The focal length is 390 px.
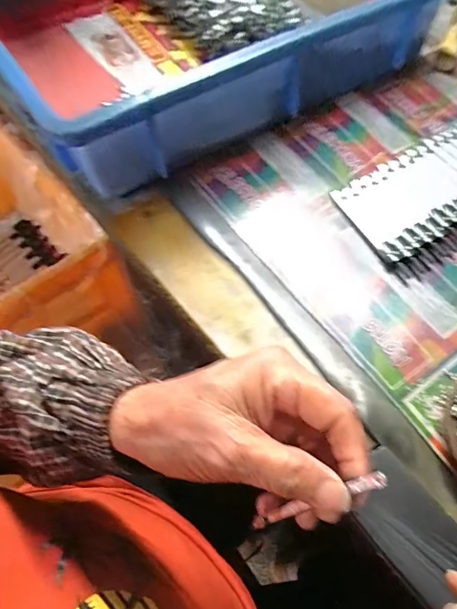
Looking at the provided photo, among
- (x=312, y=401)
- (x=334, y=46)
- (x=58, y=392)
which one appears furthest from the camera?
(x=334, y=46)

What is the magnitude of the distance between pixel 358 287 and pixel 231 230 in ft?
0.40

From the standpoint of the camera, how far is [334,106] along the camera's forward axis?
446 millimetres

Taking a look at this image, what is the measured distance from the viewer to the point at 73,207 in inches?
22.51

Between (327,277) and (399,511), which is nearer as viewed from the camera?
(399,511)

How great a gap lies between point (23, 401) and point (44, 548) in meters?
0.09

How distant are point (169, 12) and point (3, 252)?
1.566 feet

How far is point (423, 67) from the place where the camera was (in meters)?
0.47

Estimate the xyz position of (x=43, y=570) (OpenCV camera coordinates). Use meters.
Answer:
(-0.098, 0.146, 0.200)

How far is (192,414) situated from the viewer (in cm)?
16.5

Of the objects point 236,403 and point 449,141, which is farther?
point 449,141

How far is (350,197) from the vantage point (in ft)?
1.24

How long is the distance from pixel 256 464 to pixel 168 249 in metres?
0.24

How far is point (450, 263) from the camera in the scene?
333 millimetres

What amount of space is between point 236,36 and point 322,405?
0.41 metres

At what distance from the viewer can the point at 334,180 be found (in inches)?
15.72

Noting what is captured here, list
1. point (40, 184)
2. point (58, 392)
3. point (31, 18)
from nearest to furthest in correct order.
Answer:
point (58, 392), point (31, 18), point (40, 184)

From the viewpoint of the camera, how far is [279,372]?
0.17 meters

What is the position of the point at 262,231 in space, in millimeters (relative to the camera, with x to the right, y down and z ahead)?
(36, -56, 361)

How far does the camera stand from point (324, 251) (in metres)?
0.35

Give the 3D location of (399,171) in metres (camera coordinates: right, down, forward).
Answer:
(0.173, -0.122, 0.394)

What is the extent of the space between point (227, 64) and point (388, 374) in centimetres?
27.7

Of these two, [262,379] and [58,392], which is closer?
[262,379]
